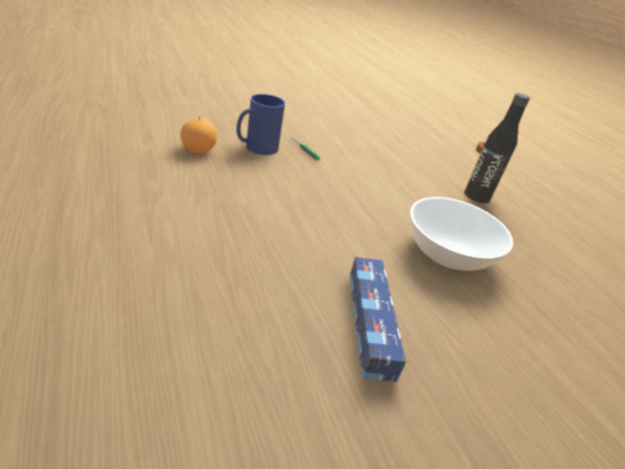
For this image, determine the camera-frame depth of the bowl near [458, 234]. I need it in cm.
83.7 cm
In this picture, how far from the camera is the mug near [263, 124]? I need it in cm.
94.3 cm
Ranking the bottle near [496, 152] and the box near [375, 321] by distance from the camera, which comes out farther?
The bottle
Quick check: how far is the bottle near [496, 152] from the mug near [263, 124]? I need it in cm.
48.5 cm
